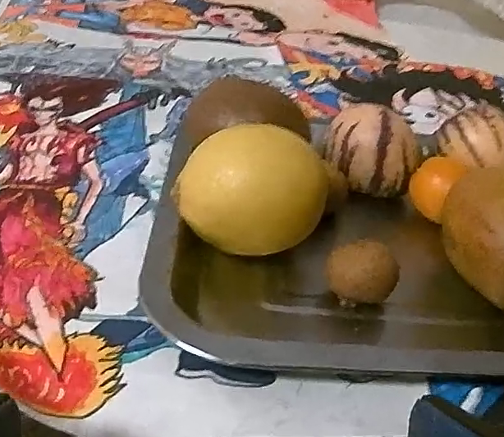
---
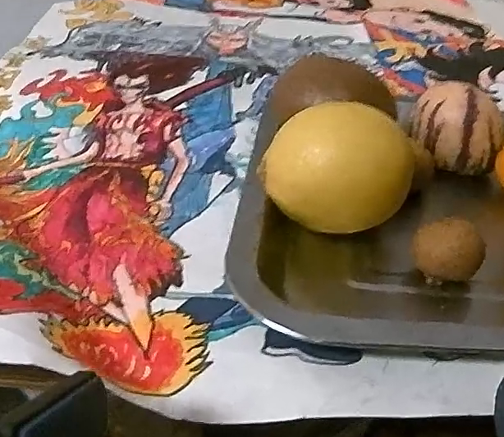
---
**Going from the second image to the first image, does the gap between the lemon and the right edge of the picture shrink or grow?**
grow

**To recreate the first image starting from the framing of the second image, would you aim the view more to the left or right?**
right

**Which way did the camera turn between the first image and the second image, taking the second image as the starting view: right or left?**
right

